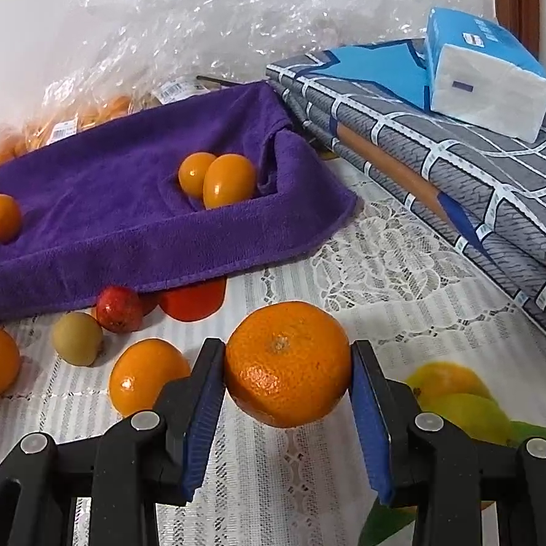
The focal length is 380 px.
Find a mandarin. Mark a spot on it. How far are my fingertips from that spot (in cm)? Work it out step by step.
Where the fingertips would meet: at (289, 357), depth ≈ 12.9 cm
Mandarin: at (288, 363), depth ≈ 9.9 cm
Ahead = object depth - fingertip depth = 9.9 - 12.9 = -3.0 cm
Right of the fingertips ≈ -0.1 cm
Down from the fingertips ≈ -0.7 cm
Straight-line distance = sqrt(ahead^2 + right^2 + down^2) = sqrt((-3.0)^2 + (-0.1)^2 + (-0.7)^2) = 3.1 cm
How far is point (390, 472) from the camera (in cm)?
6.4
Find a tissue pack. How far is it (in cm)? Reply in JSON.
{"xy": [483, 80], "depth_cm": 21.3}
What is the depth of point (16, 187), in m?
0.33
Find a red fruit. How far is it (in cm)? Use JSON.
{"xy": [118, 308], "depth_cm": 17.0}
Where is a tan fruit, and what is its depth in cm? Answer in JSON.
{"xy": [77, 338], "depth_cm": 15.8}
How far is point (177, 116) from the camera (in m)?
0.33
